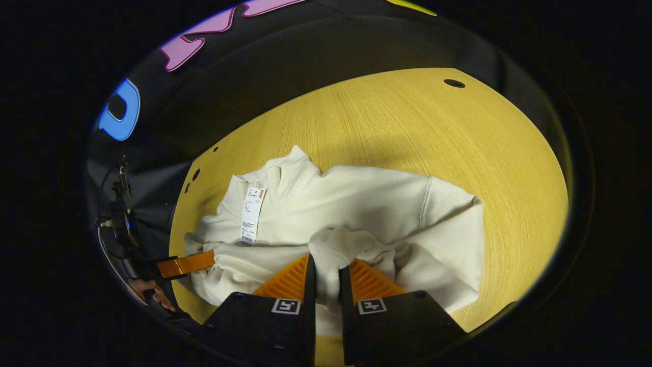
<question>Let me know the depth of the sweatshirt @ (367, 198). Roughly is fine.</question>
<answer>17 centimeters</answer>
<question>Guess how far the surface at (396, 289) is from the lens. Roughly is fine.</question>
<answer>8 centimeters</answer>
<question>The table @ (433, 132) further away than the surface at (330, 67)?</question>
<answer>no</answer>
<question>Give me the direct distance from the sweatshirt @ (367, 198) to the table @ (433, 132). Roughly is fine.</question>
<answer>16 centimeters</answer>
<question>How far off is the surface at (418, 213) from the surface at (375, 250)? Roughly is fine.</question>
<answer>6 centimeters</answer>
<question>Find the distance between the surface at (321, 180) and the camera. Roughly is fine.</question>
<answer>20 centimeters</answer>
<question>what is distance between the surface at (396, 289) and the surface at (321, 180)
Roughly is fine.</question>
<answer>16 centimeters</answer>
